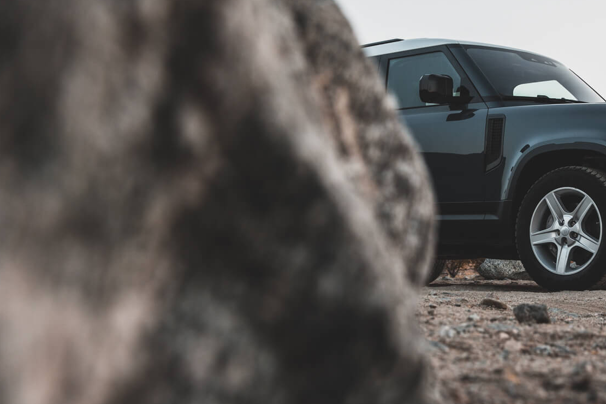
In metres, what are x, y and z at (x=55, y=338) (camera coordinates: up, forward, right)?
(-0.12, 0.65, -0.22)

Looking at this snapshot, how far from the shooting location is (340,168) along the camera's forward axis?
101cm

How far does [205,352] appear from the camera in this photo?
31.5 inches

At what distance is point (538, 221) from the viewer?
5.20m

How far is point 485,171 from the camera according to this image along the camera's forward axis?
5.48m

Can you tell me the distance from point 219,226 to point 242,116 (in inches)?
5.0

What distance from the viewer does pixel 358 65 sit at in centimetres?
134

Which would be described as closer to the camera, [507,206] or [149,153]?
[149,153]

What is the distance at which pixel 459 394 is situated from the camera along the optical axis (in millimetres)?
1782

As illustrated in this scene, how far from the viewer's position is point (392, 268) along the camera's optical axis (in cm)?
100

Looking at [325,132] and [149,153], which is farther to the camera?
[325,132]

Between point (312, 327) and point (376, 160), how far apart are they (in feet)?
1.75

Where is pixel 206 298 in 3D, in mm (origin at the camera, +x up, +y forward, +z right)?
(-109, 815, -109)

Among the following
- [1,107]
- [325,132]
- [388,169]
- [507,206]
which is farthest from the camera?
[507,206]

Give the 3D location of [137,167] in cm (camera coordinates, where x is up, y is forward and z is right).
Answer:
(3, 74, -16)

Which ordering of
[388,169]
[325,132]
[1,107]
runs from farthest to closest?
[388,169], [325,132], [1,107]

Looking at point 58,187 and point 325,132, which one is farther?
point 325,132

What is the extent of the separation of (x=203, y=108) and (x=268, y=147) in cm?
9

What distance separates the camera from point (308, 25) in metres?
1.24

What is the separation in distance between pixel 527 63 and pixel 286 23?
5259mm

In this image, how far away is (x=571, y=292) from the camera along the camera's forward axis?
4983 millimetres

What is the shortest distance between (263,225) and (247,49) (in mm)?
203

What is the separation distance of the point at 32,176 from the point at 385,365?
1.64 feet
